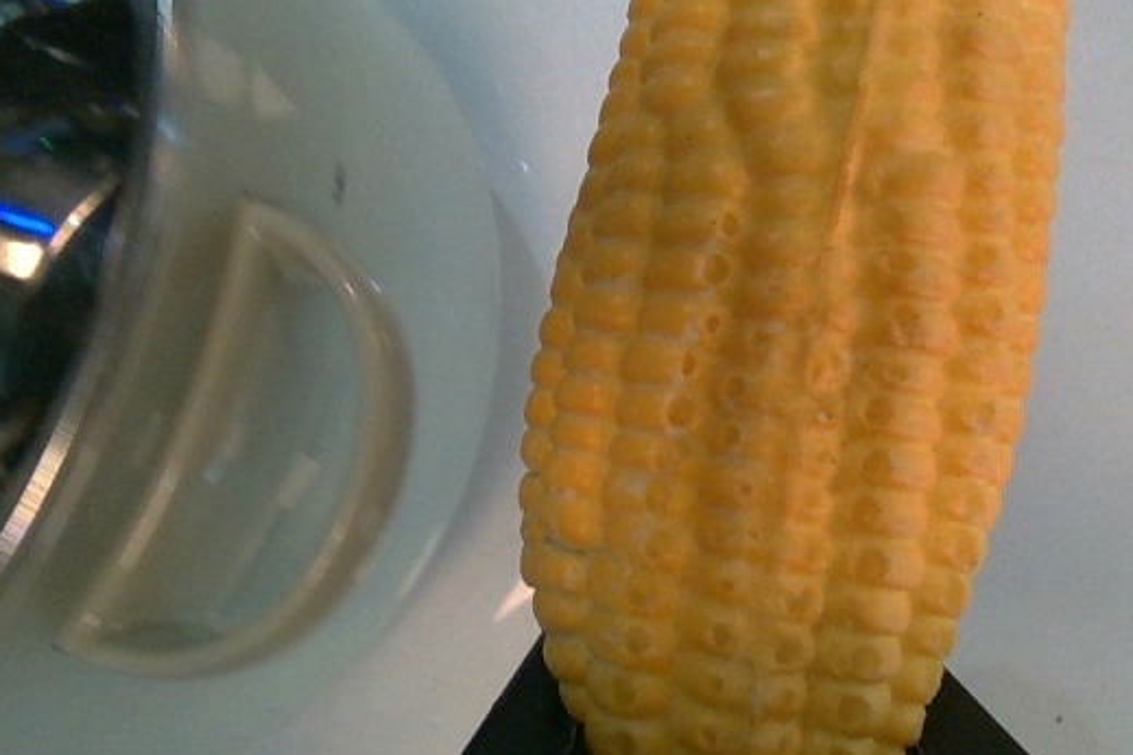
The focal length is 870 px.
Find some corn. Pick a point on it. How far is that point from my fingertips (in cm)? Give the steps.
Where the fingertips would meet: at (714, 605), depth: about 10.0 cm
Corn: at (780, 387), depth: about 6.8 cm
Ahead = object depth - fingertip depth = 6.8 - 10.0 = -3.2 cm
Right of the fingertips: about 0.3 cm
Down from the fingertips: about -2.4 cm
Total distance = sqrt(ahead^2 + right^2 + down^2) = sqrt((-3.2)^2 + 0.3^2 + (-2.4)^2) = 4.0 cm
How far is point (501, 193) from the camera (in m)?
0.281
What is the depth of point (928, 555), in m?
0.069
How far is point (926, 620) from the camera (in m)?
0.069
